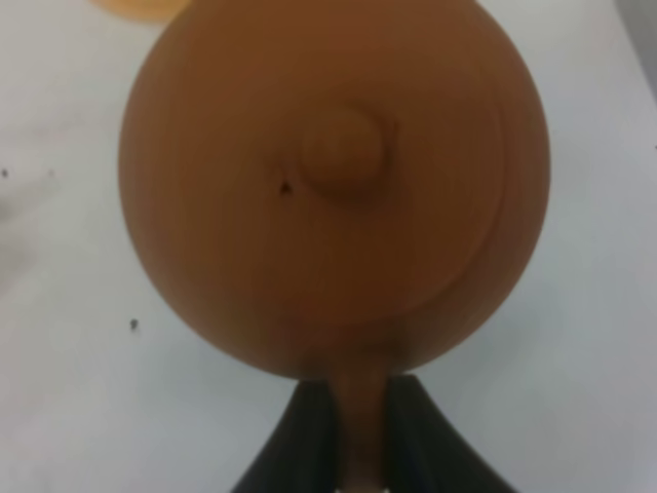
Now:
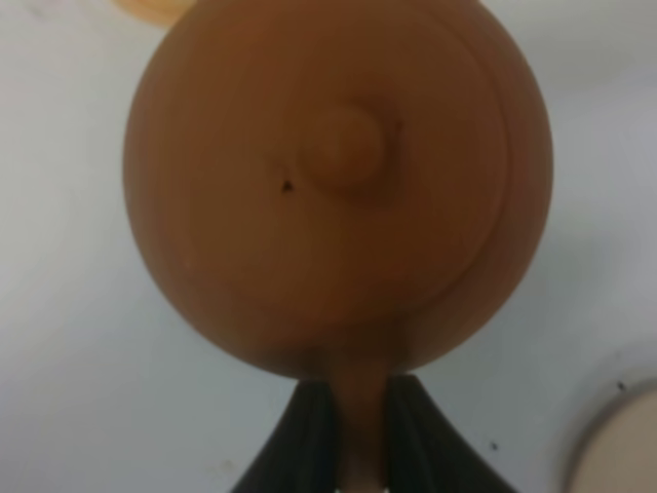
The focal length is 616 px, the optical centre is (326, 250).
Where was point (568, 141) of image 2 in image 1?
hidden
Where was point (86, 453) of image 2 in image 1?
out of view
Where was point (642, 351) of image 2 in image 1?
out of view
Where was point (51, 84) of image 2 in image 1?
out of view
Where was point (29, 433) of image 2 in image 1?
out of view
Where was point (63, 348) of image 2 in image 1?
out of view
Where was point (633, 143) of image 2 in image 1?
hidden
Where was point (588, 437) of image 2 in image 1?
out of view
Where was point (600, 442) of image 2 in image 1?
out of view
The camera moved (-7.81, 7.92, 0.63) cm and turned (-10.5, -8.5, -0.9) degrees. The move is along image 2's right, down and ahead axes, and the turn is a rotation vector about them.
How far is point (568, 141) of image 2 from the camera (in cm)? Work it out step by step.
Match in image 1: hidden, so can't triangulate
Estimated depth ~ 26.2 cm
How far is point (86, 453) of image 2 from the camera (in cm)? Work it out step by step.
Match in image 1: out of view, so can't triangulate
Estimated depth ~ 25.0 cm
